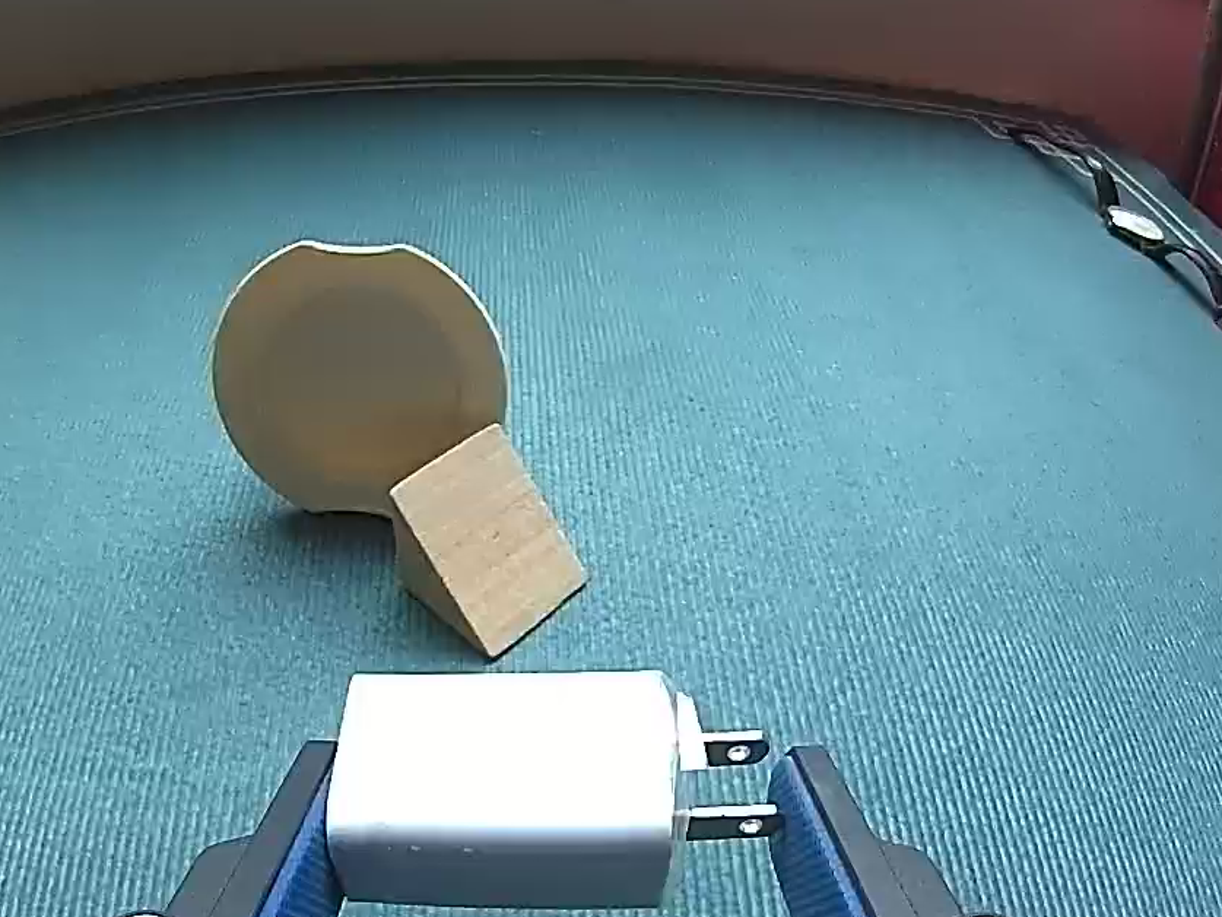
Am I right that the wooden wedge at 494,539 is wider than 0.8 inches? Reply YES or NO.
YES.
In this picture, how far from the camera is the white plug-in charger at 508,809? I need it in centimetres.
About 10.2 centimetres.
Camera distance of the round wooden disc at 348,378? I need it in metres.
About 0.190 metres.
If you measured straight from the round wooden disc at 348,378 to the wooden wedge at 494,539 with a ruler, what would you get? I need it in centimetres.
About 4.8 centimetres.
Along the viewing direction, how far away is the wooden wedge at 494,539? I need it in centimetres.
About 18.3 centimetres.
